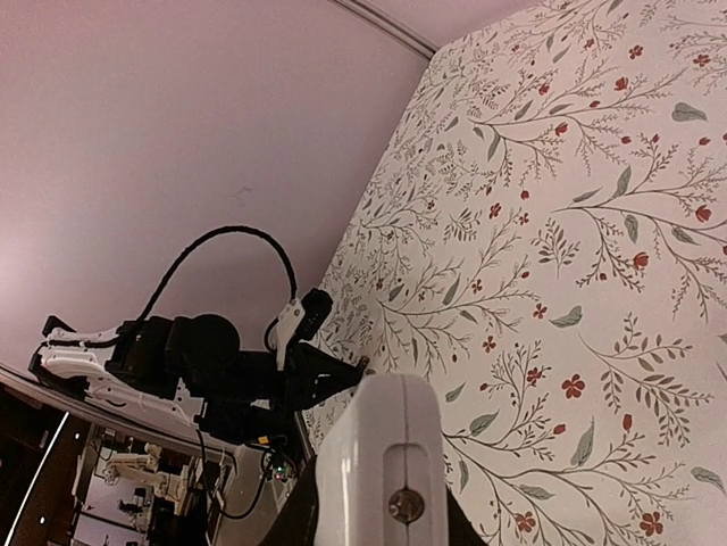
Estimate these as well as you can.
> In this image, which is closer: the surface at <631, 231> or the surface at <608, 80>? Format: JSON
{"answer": "surface at <631, 231>"}
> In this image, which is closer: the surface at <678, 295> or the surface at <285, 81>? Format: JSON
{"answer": "surface at <678, 295>"}
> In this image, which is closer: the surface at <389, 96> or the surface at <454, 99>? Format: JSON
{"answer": "surface at <454, 99>"}
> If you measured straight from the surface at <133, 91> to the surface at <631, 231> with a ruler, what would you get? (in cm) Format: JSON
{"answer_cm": 78.1}
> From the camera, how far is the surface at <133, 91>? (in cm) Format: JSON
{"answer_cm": 58.6}
